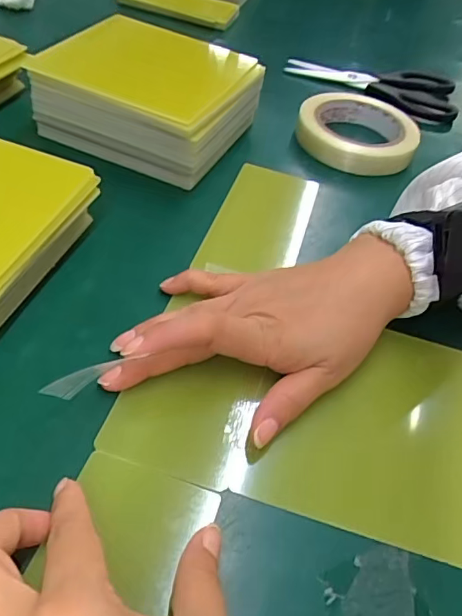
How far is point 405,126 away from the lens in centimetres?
46.3

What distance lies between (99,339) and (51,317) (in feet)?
0.106

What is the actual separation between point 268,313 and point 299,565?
125 millimetres

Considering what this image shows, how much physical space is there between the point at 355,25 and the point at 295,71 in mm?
240

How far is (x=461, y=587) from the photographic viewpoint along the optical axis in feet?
0.718

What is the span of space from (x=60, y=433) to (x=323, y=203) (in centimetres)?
27.0

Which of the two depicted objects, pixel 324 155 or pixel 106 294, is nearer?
pixel 106 294

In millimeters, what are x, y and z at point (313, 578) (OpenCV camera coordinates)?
(36, 119, 215)

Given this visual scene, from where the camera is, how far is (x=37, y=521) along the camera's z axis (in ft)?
0.665

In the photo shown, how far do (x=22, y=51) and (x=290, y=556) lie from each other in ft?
1.469

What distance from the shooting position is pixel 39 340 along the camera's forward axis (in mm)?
279

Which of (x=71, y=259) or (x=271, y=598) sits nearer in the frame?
(x=271, y=598)

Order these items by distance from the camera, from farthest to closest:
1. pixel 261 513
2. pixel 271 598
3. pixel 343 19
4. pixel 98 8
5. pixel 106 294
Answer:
1. pixel 343 19
2. pixel 98 8
3. pixel 106 294
4. pixel 261 513
5. pixel 271 598

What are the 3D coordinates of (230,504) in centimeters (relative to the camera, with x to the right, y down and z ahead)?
(0.0, 9.2, 23.3)

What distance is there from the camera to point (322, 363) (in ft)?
0.860

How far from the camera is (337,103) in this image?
48.6 cm

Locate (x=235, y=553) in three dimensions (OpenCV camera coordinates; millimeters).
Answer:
(2, 109, 219)

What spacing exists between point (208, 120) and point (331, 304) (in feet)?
0.602

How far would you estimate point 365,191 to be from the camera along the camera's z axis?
43.0 centimetres

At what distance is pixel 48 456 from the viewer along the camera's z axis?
0.781 ft

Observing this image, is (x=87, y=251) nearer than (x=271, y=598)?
No

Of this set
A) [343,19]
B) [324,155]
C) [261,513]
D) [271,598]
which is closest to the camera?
[271,598]

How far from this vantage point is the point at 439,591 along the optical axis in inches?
8.55
